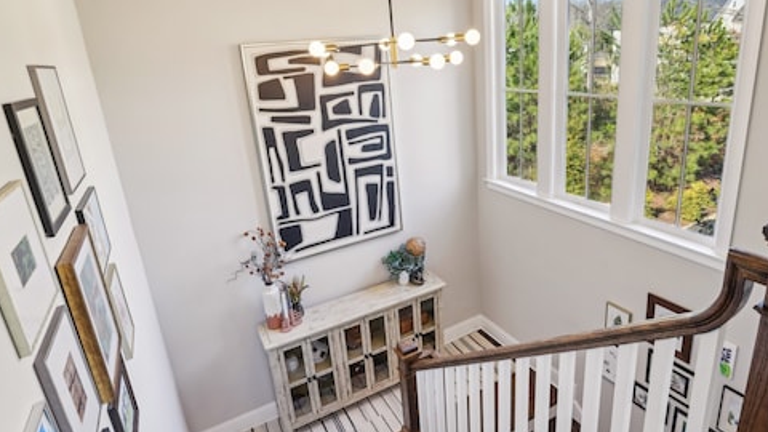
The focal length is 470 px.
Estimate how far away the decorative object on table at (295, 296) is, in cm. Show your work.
Endpoints: (292, 276), (301, 320)
Physical span: about 31.8 cm
Apparent span = sqrt((301 - 292)^2 + (320 - 276)^2) = 45 px
Distance from the camera = focal length * physical span / apparent span = 470 * 31.8 / 45 = 332.1 cm
